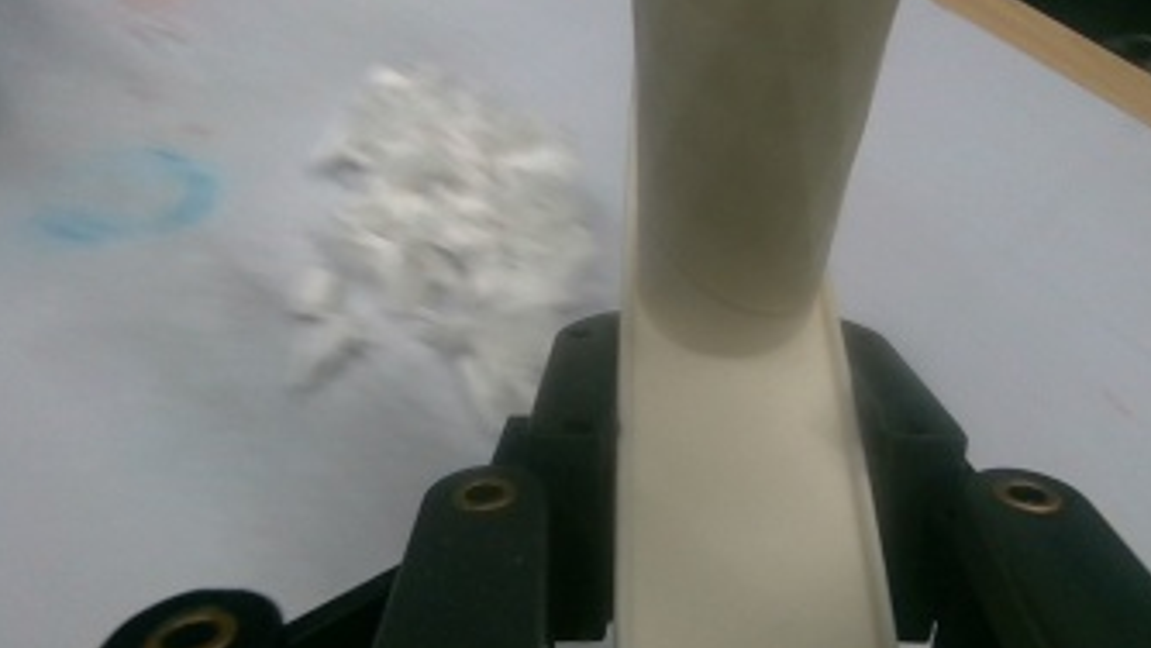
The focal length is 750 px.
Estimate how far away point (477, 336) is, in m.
0.237
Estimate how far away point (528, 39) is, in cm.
33.5
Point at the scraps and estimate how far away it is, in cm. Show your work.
Position in the image: (442, 236)
Edge pixels: (331, 222), (595, 271)
Size in pixels = √((595 − 331)² + (271 − 222)²) = 269 px
Real size ≈ 9.1 cm
Distance from the camera = focal length × real size ÷ size in pixels = 750 × 9.1 ÷ 269 = 25.4 cm
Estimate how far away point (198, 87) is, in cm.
28.4
